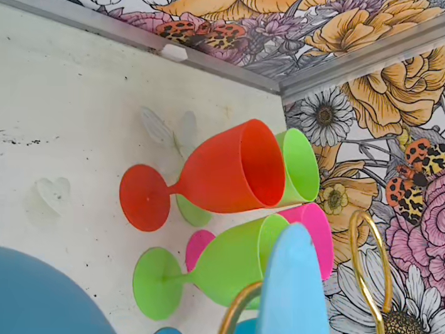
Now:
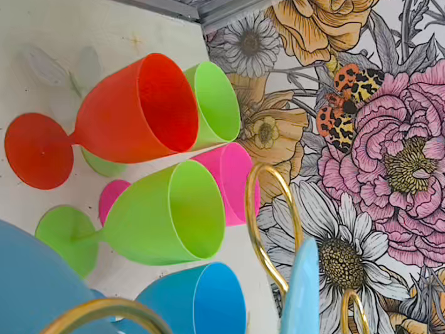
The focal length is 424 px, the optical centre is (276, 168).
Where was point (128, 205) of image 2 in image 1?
[217, 251]
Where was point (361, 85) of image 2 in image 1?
[433, 159]
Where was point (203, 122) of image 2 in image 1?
[289, 182]
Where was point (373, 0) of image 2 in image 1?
out of view
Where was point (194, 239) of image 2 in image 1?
hidden
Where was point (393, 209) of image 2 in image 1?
out of view
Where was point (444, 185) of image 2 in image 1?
out of view
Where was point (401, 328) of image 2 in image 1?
out of view
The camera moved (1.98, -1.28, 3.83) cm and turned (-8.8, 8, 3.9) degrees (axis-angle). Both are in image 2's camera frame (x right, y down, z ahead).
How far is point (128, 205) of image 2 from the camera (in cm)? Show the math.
Same point in image 1: (217, 251)
Lens distortion: small, but non-square pixels can throw off triangulation
Depth ≈ 36.4 cm
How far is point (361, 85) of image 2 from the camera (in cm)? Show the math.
Same point in image 1: (433, 159)
Lens distortion: small, but non-square pixels can throw off triangulation
Depth ≈ 77.8 cm
